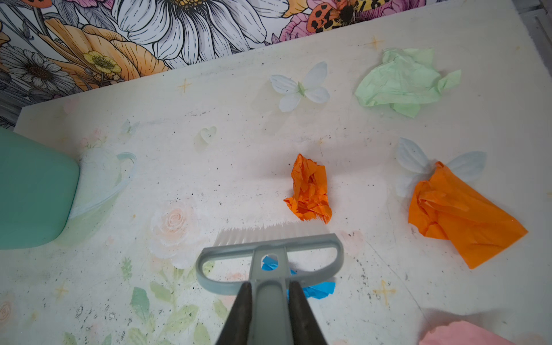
Could you estimate how far the surface at x=381, y=163 is from the camera? A rough figure will do.
about 28 cm
i need the depth for the surface at x=422, y=210
A rough figure will do.
about 24 cm
Tell me the distance from the camera to the surface at x=221, y=153. A rough figure will do.
about 35 cm
depth from camera for the surface at x=131, y=55
A rough figure will do.
about 42 cm
Which is the far one, the surface at x=109, y=194 or the surface at x=299, y=255?
the surface at x=109, y=194
